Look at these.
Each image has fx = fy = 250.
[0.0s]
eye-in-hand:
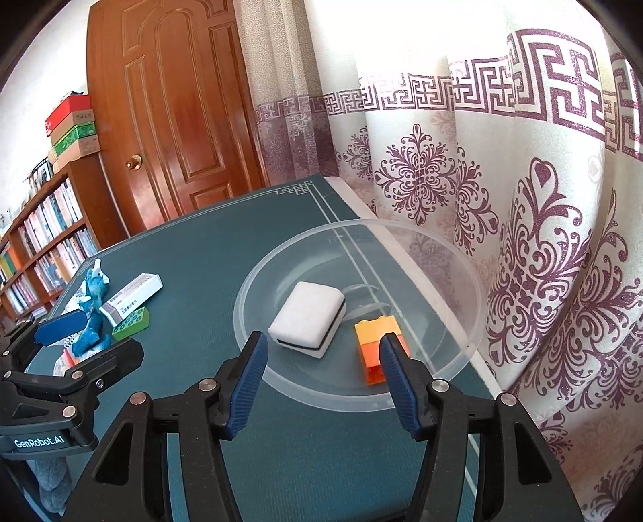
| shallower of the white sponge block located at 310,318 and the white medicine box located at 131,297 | The white sponge block. |
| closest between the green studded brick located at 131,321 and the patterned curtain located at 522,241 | The patterned curtain. |
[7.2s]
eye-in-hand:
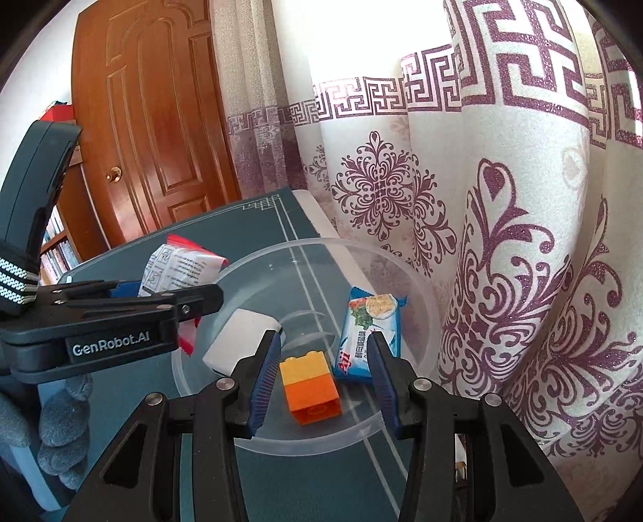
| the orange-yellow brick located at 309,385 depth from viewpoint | 14.4 centimetres. |
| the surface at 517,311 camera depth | 7.4 centimetres. |
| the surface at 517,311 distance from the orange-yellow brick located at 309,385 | 12.4 centimetres. |
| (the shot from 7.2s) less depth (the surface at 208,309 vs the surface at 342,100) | The surface at 208,309. |
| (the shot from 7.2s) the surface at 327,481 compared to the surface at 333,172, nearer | The surface at 327,481. |
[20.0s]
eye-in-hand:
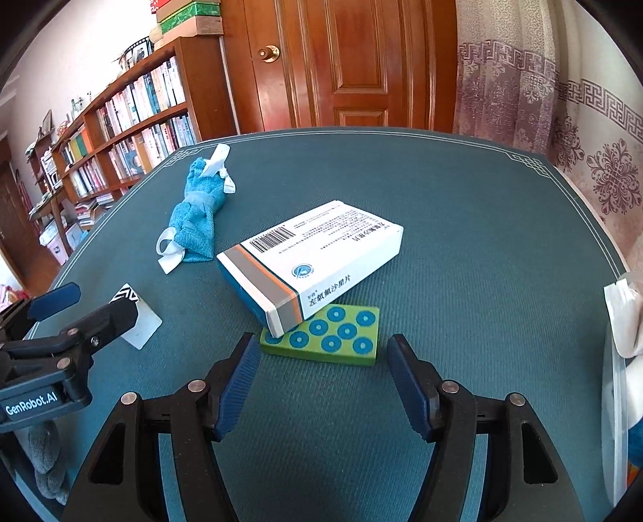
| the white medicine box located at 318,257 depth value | 13.2 centimetres. |
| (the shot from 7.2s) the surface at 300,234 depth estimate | 37.5 centimetres. |
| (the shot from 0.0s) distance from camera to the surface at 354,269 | 28.3 centimetres. |
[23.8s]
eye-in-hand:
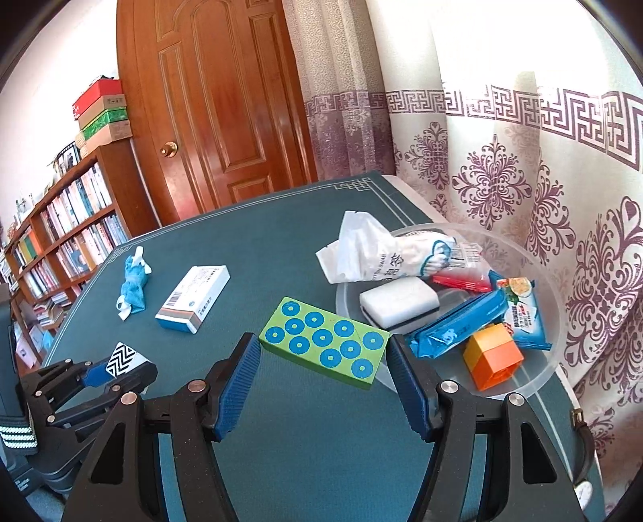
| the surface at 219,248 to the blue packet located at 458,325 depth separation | 24.4 centimetres. |
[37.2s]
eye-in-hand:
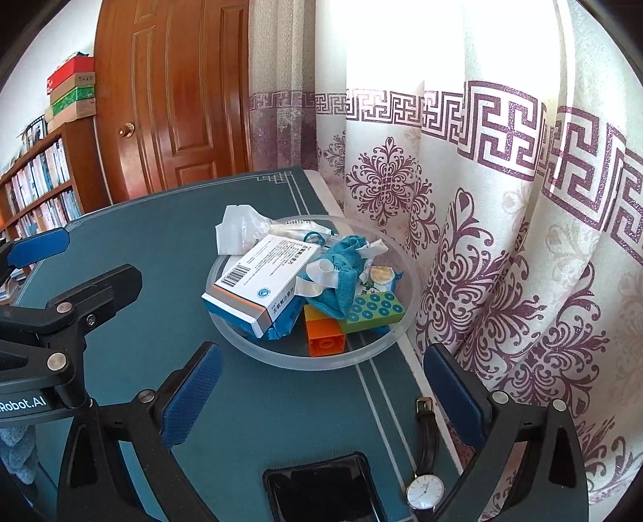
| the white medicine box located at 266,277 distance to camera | 20.6 centimetres. |
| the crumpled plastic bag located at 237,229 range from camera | 25.5 centimetres. |
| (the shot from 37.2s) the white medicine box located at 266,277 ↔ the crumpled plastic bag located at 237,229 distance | 8.3 centimetres. |
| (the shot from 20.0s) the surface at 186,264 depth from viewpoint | 18.9 centimetres. |
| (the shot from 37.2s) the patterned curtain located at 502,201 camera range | 10.7 centimetres. |
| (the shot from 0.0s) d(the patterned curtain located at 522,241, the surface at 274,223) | 36.9 centimetres. |
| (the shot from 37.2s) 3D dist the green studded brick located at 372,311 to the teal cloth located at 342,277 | 5.0 centimetres. |
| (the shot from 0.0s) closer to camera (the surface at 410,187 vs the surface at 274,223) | The surface at 410,187. |
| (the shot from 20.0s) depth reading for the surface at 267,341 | 12.3 centimetres. |
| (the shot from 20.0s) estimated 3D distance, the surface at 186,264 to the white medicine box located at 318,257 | 12.7 centimetres. |
